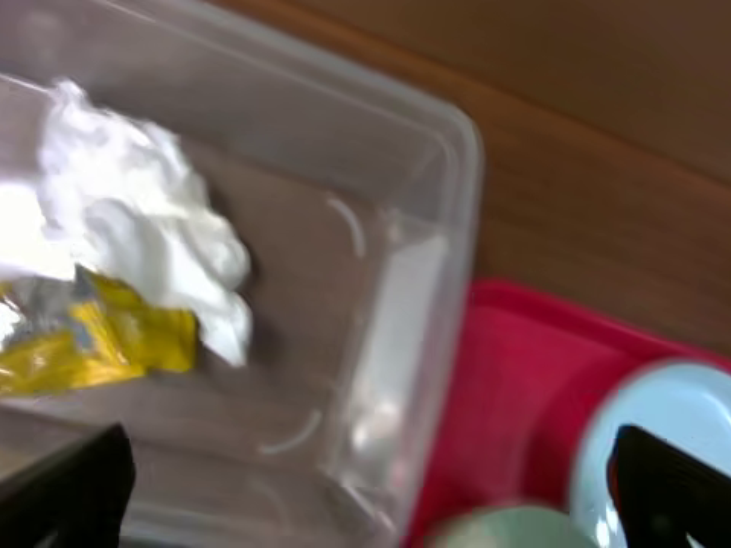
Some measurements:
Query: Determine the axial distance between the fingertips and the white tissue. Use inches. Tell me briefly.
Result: I'd say 5.1 inches.
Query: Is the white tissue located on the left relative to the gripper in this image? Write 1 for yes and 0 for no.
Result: 1
